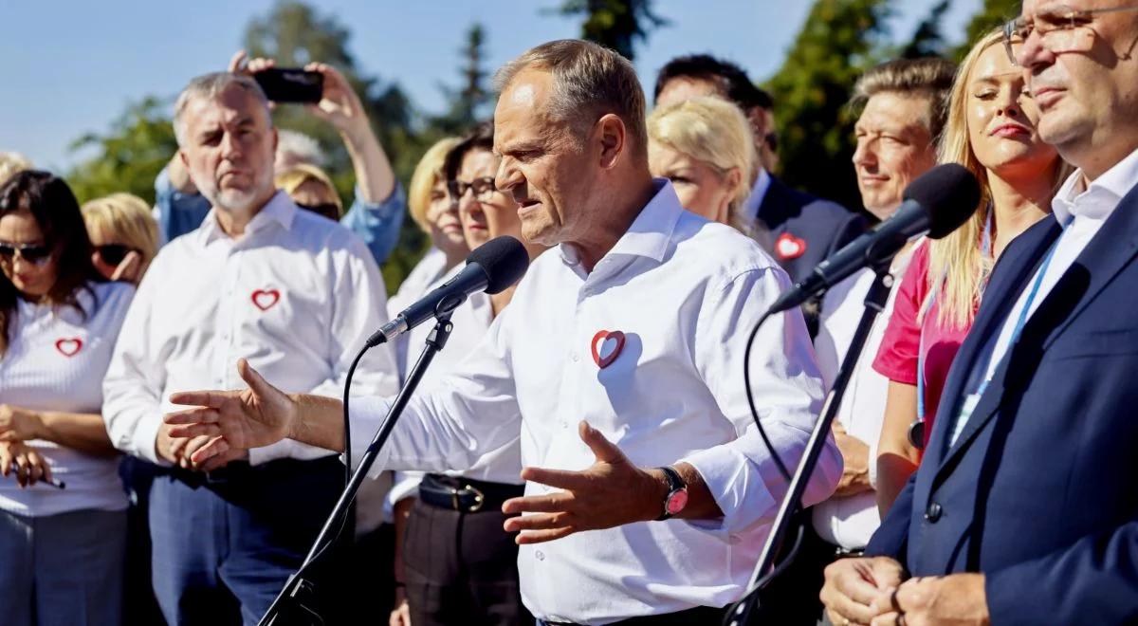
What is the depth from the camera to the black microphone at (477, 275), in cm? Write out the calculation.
Edge pixels: (366, 343), (529, 261)
Real span across the line of sight ≈ 45.0 cm
Span in pixels = √((529 - 366)² + (343 - 261)²) = 182 px
Focal length ≈ 1250 px
Distance = focal length · real span / span in pixels = 1250 · 45.0 / 182 = 309.1 cm
